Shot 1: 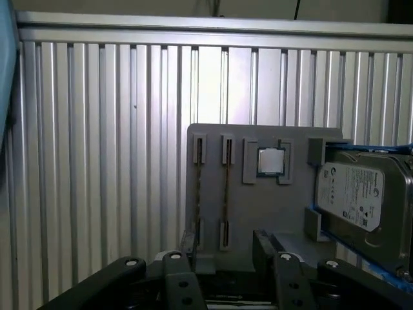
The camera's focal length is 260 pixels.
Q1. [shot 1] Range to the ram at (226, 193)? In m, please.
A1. It's 0.331 m away.

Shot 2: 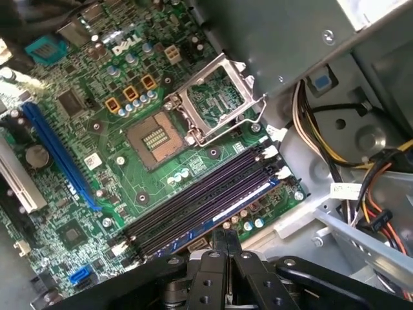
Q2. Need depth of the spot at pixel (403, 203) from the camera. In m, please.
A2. 0.184 m or so.

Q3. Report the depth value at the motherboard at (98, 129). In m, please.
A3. It's 0.224 m away.

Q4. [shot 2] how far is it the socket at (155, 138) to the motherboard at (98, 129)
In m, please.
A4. Around 0.052 m.

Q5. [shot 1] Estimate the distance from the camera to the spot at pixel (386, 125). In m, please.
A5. Roughly 0.347 m.

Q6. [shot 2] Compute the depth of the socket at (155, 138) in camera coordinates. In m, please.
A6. Roughly 0.224 m from the viewpoint.

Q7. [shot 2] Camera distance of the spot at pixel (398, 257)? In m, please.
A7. 0.128 m or so.

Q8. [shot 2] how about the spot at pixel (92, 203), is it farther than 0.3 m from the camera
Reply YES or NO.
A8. NO

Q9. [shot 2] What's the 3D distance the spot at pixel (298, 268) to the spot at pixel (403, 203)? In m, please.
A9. 0.133 m

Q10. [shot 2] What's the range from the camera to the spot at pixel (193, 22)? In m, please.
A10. The spot at pixel (193, 22) sits about 0.220 m away.

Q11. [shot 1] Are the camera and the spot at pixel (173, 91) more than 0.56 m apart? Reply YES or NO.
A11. NO

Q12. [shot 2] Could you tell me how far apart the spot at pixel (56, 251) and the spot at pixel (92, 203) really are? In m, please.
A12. Somewhere around 0.063 m.

